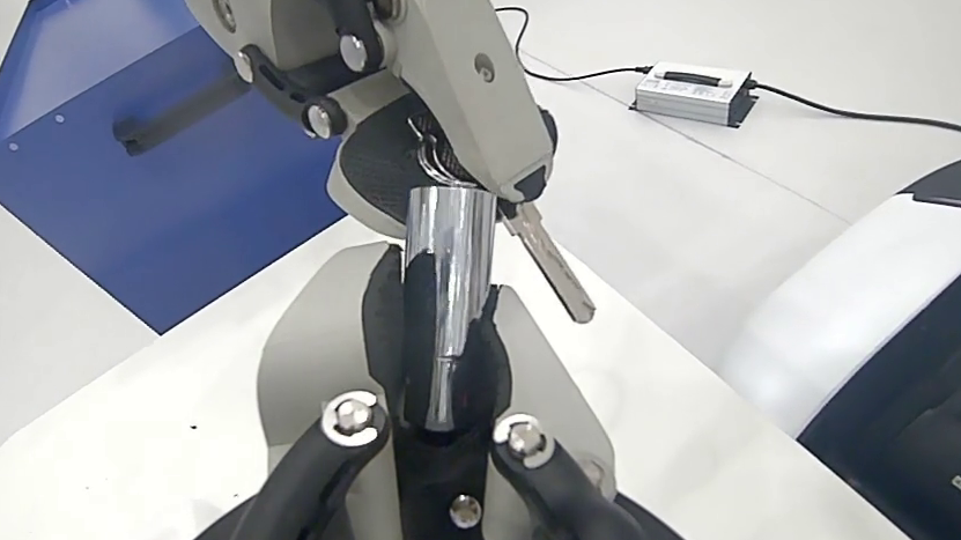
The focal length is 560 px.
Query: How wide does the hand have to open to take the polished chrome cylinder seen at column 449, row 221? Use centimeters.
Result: 1.5
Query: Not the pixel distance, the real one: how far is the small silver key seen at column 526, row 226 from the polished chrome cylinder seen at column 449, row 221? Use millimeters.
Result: 25
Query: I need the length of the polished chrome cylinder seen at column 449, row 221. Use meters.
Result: 0.049
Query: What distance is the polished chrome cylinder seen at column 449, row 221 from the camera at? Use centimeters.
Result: 11.5
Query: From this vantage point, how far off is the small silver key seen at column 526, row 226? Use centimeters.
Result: 13.2
